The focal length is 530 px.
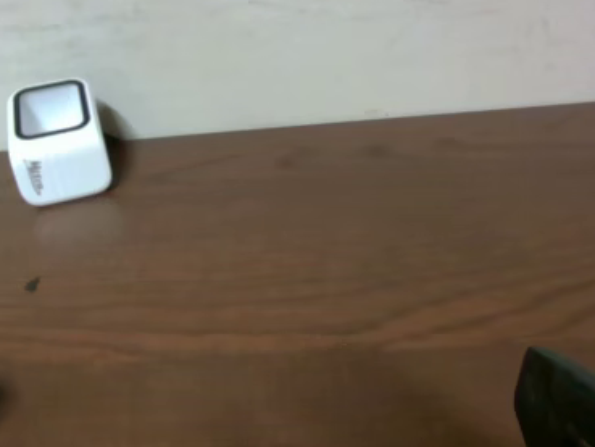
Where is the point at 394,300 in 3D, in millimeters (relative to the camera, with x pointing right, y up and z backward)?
(62, -50, -352)

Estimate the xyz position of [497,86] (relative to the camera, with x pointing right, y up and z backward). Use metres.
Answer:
(0.217, 0.151, -0.593)

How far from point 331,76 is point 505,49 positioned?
0.184 m

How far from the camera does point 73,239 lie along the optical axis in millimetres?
430

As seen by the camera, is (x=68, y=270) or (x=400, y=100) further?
(x=400, y=100)

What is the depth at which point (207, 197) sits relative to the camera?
47.8cm

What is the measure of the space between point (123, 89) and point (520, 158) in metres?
0.417

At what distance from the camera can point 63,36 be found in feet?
1.754

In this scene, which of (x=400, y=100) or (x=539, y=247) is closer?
(x=539, y=247)

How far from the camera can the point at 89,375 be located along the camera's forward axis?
0.307 meters

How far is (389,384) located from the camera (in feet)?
0.966

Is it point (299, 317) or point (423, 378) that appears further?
point (299, 317)

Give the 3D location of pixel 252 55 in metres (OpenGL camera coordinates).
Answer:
(-0.049, 0.181, -0.557)

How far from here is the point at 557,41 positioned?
57.0 cm

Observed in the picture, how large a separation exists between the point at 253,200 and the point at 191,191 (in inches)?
2.59

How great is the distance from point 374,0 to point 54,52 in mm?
347

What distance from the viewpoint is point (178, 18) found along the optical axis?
1.743 ft

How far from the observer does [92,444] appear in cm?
26.8

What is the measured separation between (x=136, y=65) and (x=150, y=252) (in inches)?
10.01

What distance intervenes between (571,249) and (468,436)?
183 mm

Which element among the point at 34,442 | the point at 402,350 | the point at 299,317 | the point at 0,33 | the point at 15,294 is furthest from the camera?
the point at 0,33

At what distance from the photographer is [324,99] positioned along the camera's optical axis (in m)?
0.590

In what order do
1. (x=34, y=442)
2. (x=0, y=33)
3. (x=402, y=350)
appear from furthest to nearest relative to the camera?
(x=0, y=33) > (x=402, y=350) > (x=34, y=442)
